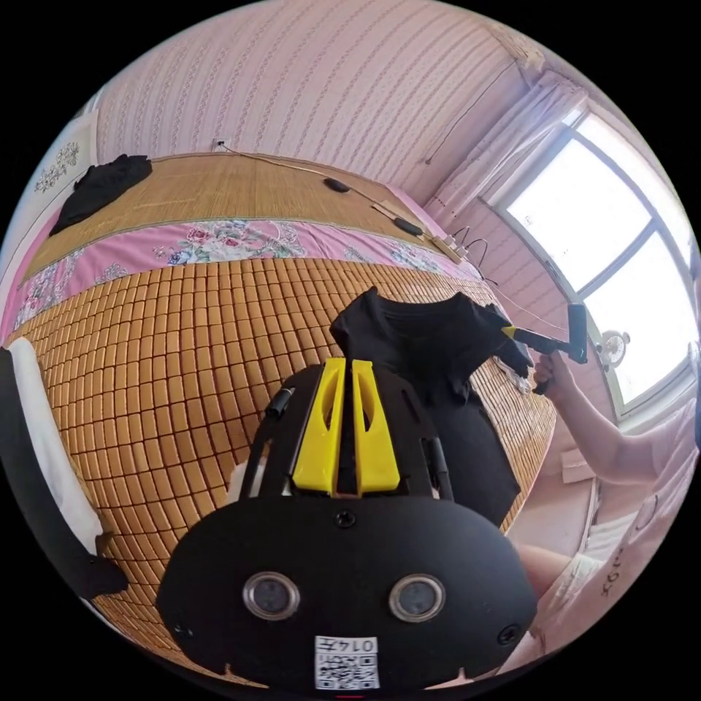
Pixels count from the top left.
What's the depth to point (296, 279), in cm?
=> 50.2
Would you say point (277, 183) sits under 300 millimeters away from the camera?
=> nope
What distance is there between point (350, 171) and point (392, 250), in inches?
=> 47.2
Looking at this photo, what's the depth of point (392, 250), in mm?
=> 839
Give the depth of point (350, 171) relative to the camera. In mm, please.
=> 1314
